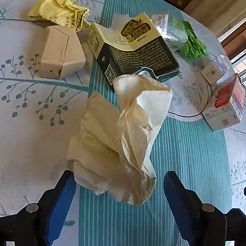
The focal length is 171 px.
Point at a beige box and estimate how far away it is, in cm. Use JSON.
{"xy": [61, 51], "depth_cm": 14.6}
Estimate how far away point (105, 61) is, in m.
0.17
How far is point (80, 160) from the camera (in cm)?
10.8
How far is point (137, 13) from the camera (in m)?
0.28
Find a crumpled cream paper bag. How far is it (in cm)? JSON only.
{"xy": [120, 141], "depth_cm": 9.8}
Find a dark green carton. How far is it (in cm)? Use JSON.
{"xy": [134, 50], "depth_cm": 19.1}
